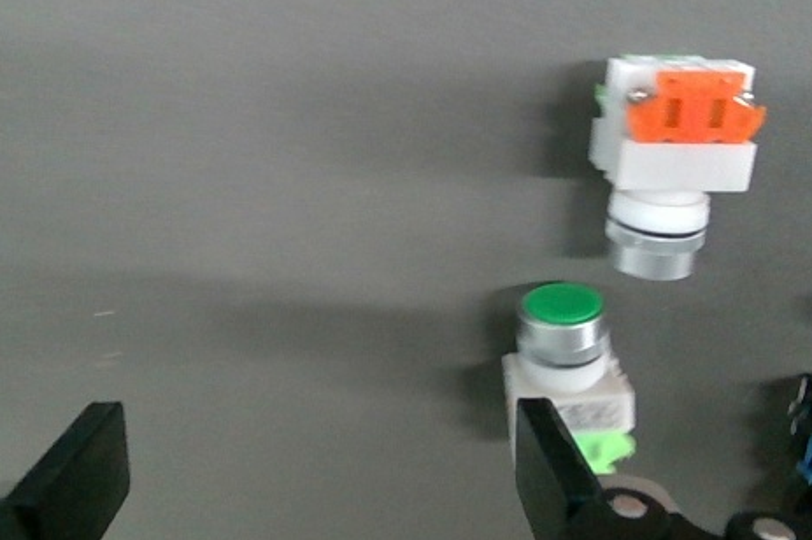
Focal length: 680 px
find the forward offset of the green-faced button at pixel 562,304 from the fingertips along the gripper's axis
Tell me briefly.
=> About 5.8 centimeters, forward only.
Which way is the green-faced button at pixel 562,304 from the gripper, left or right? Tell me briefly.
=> Right, no doubt.
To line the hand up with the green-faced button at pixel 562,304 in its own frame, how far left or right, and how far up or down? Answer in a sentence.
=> Move the gripper 7.4 centimeters to the right and 2.0 centimeters up.
